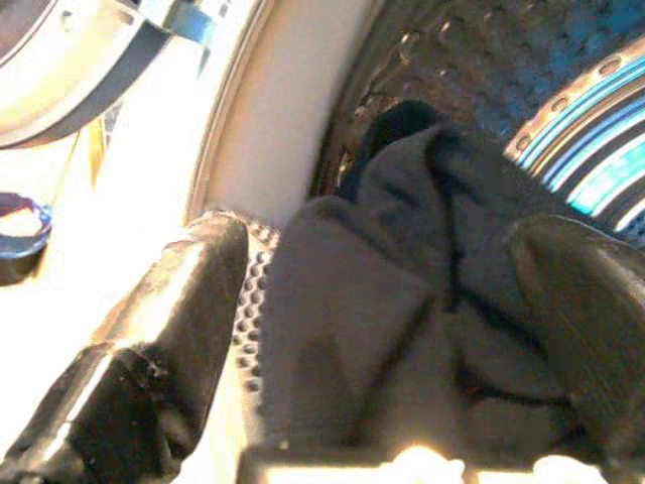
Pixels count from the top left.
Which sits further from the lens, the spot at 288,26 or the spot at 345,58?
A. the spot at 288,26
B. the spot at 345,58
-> B. the spot at 345,58
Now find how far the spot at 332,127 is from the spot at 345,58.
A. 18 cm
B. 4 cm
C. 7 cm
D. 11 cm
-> B. 4 cm
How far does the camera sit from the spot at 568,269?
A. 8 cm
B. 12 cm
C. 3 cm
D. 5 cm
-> A. 8 cm
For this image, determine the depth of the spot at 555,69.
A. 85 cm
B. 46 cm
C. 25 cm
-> B. 46 cm
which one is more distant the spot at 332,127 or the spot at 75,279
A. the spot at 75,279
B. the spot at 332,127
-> B. the spot at 332,127
